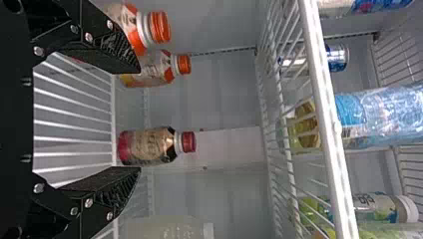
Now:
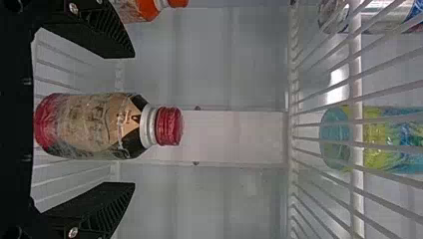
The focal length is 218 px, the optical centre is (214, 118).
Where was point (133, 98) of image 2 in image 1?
[168, 128]
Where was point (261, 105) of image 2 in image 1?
[245, 122]
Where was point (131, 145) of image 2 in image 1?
[170, 154]
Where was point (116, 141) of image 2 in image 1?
[162, 152]
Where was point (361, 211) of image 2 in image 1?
[291, 171]
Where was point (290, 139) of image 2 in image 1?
[266, 143]
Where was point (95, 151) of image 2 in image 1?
[151, 160]
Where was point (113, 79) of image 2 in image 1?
[143, 117]
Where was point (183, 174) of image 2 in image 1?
[197, 177]
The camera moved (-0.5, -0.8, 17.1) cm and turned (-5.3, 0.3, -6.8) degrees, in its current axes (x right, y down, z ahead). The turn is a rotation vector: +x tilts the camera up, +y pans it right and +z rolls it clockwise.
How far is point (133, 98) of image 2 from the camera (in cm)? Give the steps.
In image 1: (168, 128)
Lens distortion: small
With the camera's turn undone = (168, 128) rotated by (5.3, -0.3, 6.8) degrees = (167, 102)
Disparity in x = 167 - 133 = 34 px
Pixels from centre = 167 - 214 = -47 px
Depth = (focal length * move right - pixels from centre * move ahead) / disparity = (218 * (-0.5) - (-47) * 17.1) / 34 = (-109 - (-803.7)) / 34 = 694.7 / 34 = 20.4 cm
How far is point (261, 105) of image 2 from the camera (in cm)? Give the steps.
In image 1: (245, 122)
Lens distortion: small
With the camera's turn undone = (245, 122) rotated by (5.3, -0.3, 6.8) degrees = (244, 105)
Disparity in x = 244 - 261 = -17 px
Pixels from centre = 244 - 214 = 30 px
Depth = (focal length * move right - pixels from centre * move ahead) / disparity = (218 * (-0.5) - 30 * 17.1) / (-17) = (-109 - 513) / (-17) = -622 / (-17) = 36.6 cm
